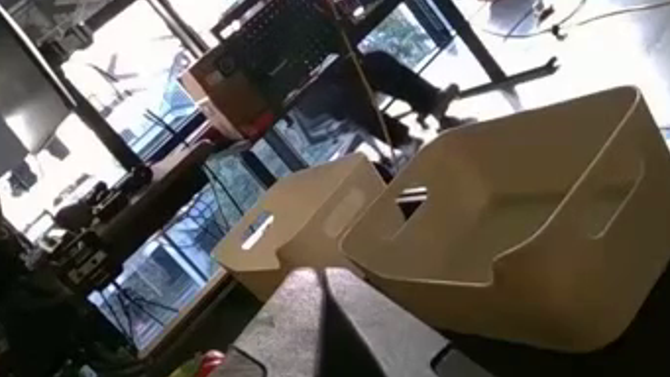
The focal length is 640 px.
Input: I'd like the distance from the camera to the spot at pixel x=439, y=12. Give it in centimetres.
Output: 349.6 cm
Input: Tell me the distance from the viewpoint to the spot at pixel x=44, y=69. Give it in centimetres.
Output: 100.9 cm
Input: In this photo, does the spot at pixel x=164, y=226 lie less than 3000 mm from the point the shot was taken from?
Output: Yes
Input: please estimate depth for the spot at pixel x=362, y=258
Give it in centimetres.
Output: 45.8 cm
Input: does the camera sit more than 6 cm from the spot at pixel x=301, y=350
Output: Yes
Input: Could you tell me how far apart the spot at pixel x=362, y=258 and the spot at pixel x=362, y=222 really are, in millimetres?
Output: 27 mm
